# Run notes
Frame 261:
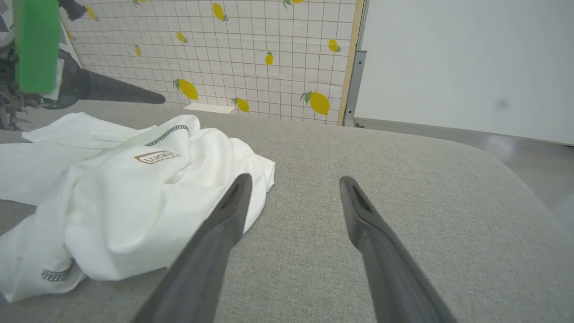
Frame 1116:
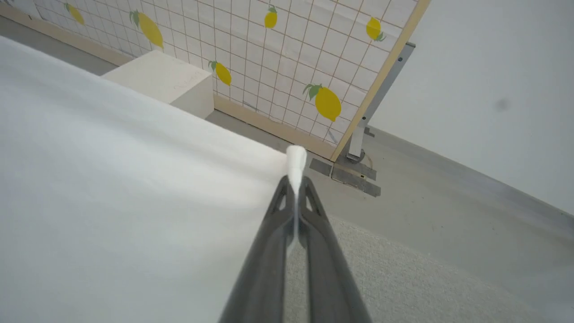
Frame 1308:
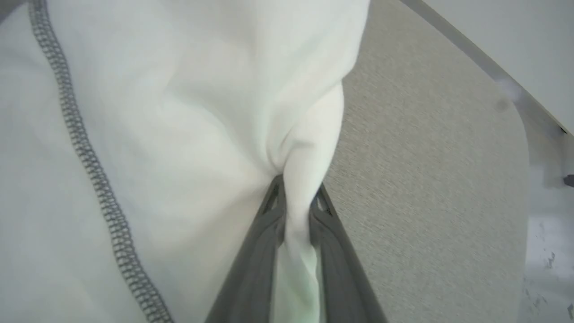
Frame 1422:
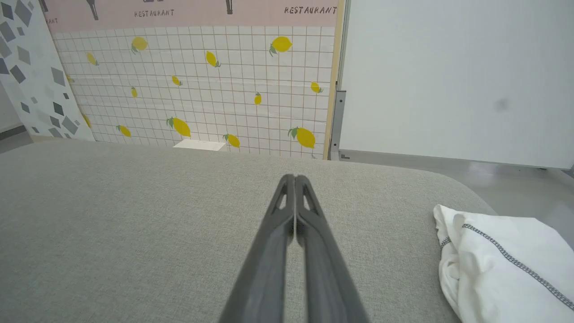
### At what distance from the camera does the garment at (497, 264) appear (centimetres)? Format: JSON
{"result_cm": 19.5}

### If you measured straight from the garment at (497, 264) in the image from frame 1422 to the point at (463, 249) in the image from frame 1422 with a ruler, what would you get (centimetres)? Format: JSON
{"result_cm": 2.9}

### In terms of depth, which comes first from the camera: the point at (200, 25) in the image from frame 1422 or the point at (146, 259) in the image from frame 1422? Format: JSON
{"result": "point at (146, 259) in the image from frame 1422"}

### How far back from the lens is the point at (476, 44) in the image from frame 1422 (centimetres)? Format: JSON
{"result_cm": 78.5}

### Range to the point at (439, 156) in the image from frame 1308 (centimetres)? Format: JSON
{"result_cm": 20.5}

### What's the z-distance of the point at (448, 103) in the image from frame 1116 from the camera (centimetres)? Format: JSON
{"result_cm": 64.7}

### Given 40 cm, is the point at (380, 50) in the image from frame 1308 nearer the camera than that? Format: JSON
{"result": true}

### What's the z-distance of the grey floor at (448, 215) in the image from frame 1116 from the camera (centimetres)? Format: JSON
{"result_cm": 70.0}

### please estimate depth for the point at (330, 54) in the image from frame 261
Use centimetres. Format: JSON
{"result_cm": 73.4}

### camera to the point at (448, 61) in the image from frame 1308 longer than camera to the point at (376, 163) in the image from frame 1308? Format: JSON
{"result": true}

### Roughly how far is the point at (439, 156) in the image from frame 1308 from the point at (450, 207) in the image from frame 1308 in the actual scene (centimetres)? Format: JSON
{"result_cm": 4.7}

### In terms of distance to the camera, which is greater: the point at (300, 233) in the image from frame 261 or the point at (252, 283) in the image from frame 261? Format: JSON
{"result": "point at (300, 233) in the image from frame 261"}

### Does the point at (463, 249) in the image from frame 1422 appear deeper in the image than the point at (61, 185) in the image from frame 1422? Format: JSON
{"result": false}

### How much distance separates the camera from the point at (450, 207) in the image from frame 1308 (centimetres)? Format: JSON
{"result_cm": 19.6}

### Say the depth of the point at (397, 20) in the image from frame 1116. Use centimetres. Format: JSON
{"result_cm": 41.8}

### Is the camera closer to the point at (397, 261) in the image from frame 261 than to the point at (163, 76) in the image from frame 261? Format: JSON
{"result": true}

